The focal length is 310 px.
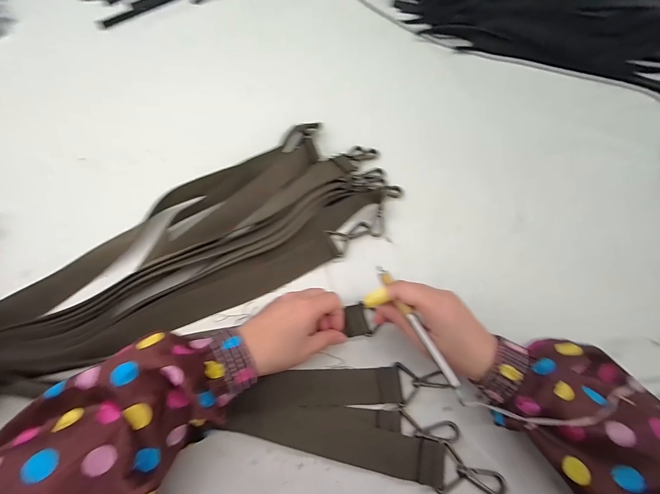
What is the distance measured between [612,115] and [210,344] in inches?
27.53

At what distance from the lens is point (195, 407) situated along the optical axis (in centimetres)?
22.4

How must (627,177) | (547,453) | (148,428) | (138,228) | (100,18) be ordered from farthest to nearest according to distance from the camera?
(100,18), (627,177), (138,228), (547,453), (148,428)

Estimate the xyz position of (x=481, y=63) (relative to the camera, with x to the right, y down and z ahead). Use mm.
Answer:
(313, -378, 640)

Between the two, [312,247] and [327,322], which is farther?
[312,247]

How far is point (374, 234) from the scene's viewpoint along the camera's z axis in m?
0.425

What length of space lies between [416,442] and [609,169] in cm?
57.5

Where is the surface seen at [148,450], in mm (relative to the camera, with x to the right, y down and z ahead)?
(-130, 146, 223)

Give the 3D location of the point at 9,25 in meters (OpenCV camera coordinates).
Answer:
(-0.620, -0.429, 0.600)

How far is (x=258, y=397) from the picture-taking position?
314 mm

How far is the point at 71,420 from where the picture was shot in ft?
0.756

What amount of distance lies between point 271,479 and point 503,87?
0.756 metres

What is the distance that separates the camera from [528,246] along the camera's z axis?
0.455 m

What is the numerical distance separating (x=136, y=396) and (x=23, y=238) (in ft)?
1.133

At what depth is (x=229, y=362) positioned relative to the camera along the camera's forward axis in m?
0.258

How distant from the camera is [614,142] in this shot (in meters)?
0.532

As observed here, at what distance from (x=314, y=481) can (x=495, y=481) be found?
0.165 m

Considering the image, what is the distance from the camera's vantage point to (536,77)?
580 mm

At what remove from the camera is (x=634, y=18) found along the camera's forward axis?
2.251 ft

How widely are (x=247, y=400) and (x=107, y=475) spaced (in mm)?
120

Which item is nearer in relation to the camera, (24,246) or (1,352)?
(1,352)

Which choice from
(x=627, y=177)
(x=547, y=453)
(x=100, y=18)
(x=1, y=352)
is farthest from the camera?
(x=100, y=18)

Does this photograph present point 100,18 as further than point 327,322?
Yes
